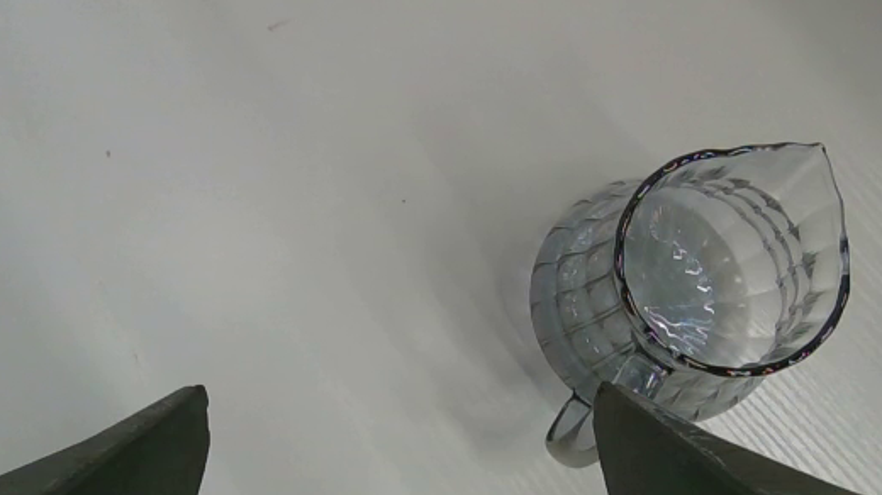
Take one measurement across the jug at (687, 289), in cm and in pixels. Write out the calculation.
Actual size ~ 11.6 cm
Edges: (541, 345), (843, 231)
Size in pixels = sqrt((843 - 541)**2 + (345 - 231)**2) = 323 px
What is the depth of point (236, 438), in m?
0.305
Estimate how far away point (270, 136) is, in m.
0.326
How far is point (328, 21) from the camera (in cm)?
33.3
